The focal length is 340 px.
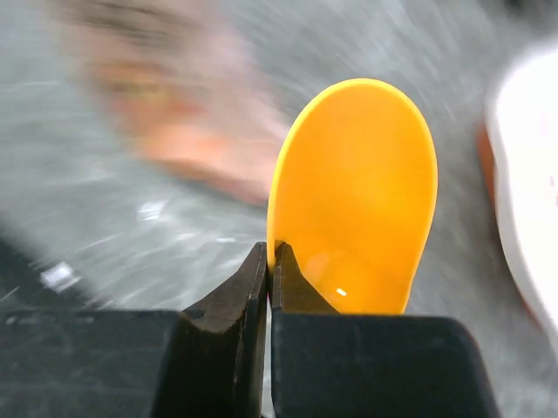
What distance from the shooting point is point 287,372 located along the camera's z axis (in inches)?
1.19

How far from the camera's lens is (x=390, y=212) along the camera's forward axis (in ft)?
0.513

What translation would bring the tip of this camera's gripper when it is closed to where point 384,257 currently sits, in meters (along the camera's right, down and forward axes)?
(0.051, 0.005, 0.012)

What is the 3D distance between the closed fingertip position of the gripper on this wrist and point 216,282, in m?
0.238

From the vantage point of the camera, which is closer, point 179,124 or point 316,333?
point 316,333

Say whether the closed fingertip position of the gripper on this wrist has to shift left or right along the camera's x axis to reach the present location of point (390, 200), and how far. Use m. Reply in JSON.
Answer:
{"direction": "right", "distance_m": 0.052}

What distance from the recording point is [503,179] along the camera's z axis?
258 millimetres

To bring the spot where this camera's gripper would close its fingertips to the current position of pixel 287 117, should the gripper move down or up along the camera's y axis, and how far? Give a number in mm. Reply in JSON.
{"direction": "up", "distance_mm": 113}

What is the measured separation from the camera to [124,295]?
0.370 meters

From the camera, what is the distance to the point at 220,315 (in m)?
0.072

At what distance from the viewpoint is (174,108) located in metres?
0.364

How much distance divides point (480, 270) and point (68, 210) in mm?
450

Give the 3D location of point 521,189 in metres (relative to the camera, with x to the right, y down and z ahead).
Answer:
(0.176, -0.013, 0.253)

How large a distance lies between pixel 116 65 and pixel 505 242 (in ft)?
1.340

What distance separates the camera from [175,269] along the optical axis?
1.210 feet

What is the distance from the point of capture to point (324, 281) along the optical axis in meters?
0.170

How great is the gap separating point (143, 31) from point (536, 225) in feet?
1.340

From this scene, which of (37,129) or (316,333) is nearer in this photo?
(316,333)

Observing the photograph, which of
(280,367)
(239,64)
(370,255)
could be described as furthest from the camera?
(239,64)

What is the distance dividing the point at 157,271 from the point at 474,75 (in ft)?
1.308

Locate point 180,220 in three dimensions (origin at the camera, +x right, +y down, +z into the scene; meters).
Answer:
(-0.112, 0.014, 0.367)

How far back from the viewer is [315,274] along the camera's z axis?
168 millimetres

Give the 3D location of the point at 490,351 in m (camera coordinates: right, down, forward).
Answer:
(0.223, 0.157, 0.369)

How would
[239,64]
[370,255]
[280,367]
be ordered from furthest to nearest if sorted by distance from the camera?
[239,64]
[370,255]
[280,367]

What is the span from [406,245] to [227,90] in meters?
0.278

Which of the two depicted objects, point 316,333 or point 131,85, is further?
point 131,85

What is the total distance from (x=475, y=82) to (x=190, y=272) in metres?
0.365
